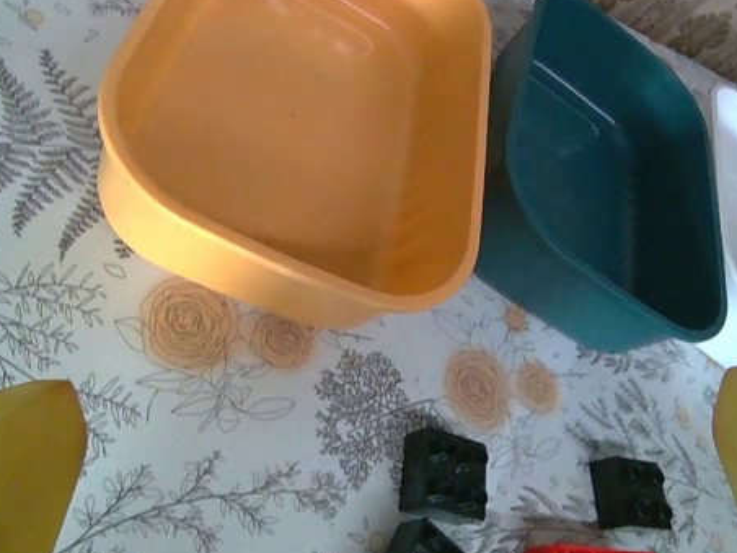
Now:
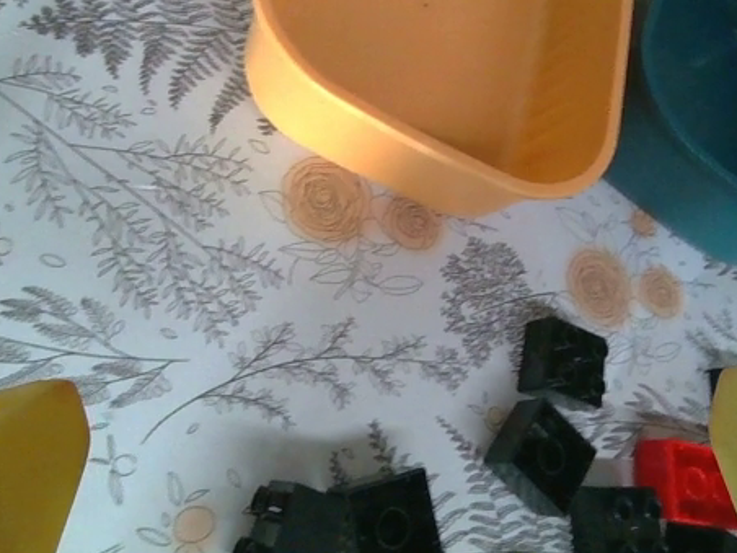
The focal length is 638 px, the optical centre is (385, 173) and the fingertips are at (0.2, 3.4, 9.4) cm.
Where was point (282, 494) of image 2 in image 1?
out of view
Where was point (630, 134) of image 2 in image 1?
[498, 234]
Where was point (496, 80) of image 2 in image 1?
[366, 187]
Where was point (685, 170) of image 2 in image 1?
[550, 267]
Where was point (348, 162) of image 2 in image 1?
[211, 283]
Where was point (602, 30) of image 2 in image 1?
[463, 136]
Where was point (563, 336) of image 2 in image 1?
[441, 448]
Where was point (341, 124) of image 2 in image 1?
[200, 248]
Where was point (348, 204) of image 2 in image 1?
[213, 326]
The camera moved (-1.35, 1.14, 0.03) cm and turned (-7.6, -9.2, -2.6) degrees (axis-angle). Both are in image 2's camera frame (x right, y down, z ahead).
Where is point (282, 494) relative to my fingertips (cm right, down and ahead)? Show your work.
Match in image 1: out of view, so can't triangulate
Depth ≈ 19.9 cm
Right of the camera = (x − centre x) × depth ÷ focal length = (282 − 385) × 19.9 ÷ 638 = -3.2 cm
Down from the camera = (y − centre y) × depth ÷ focal length = (494 − 173) × 19.9 ÷ 638 = 10.0 cm
From the fingertips = (right, down, depth) − fingertips = (-3.2, 10.0, 19.9) − (0.2, 3.4, 9.4) = (-3.4, 6.6, 10.5) cm
Would the fingertips close on that exact spot? no
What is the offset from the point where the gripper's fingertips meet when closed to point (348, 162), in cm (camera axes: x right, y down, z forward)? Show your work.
Match in image 1: (211, 283)
Lens distortion: small
With the camera's turn undone = (211, 283) rotated by (7.6, 9.2, 2.6) degrees = (316, 190)
Parallax in x = 316 − 348 = -32 px
Pixels from centre = 316 − 385 = -69 px
Depth = (focal length × move right − pixels from centre × move ahead) ÷ parallax = (638 × (-1.35) − (-69) × 0.03) ÷ (-32) = (-861.3 − (-2.07)) ÷ (-32) = -859.23 ÷ (-32) = 26.9 cm
Right of the camera = (x − centre x) × depth ÷ focal length = (348 − 385) × 26.9 ÷ 638 = -1.6 cm
Down from the camera = (y − centre y) × depth ÷ focal length = (162 − 173) × 26.9 ÷ 638 = -0.5 cm
From the fingertips = (right, down, depth) − fingertips = (-1.6, -0.5, 26.9) − (0.2, 3.4, 9.4) = (-1.8, -3.9, 17.5) cm
Would the fingertips close on that exact spot? no
